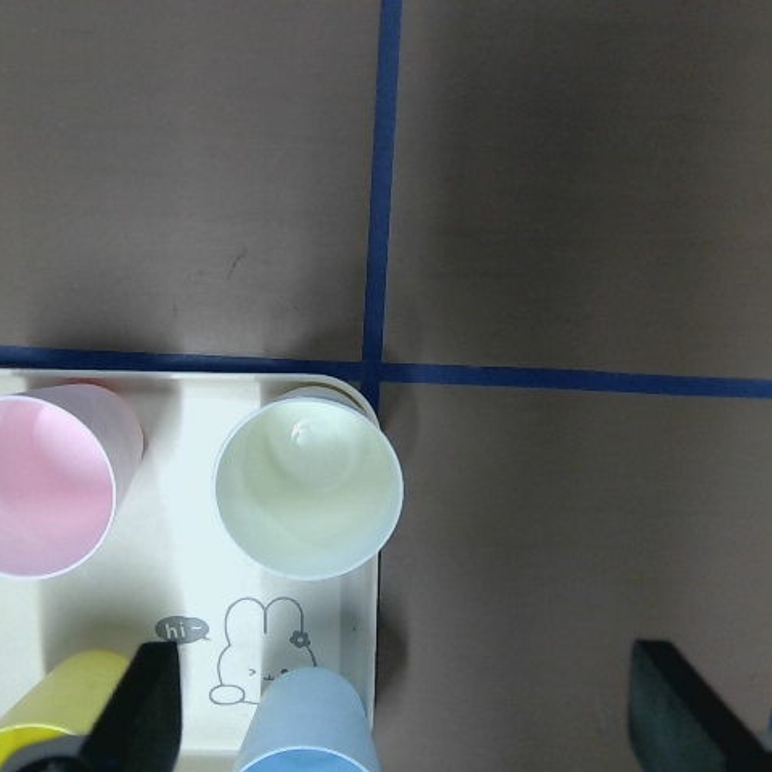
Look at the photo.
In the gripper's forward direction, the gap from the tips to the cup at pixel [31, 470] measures 19.9 centimeters.
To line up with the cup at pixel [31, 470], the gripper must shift left.
